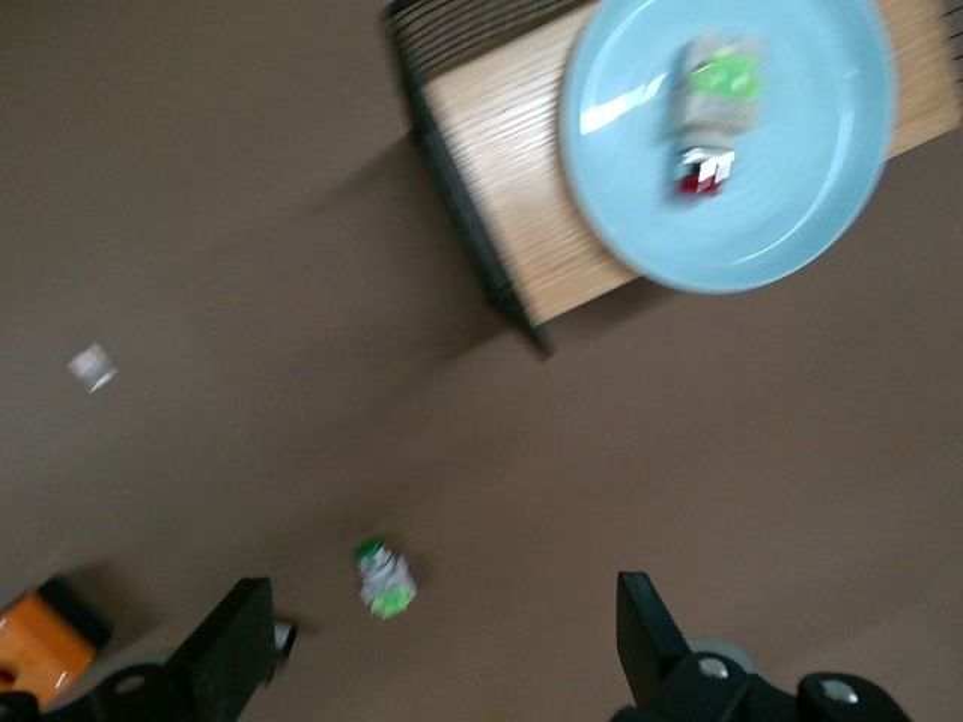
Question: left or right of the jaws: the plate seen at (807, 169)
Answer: right

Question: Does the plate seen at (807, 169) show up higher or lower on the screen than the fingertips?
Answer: higher

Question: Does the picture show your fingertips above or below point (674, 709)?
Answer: above

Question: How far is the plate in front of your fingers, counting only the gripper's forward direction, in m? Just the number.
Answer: 0.199

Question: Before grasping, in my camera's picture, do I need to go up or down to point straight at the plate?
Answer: up

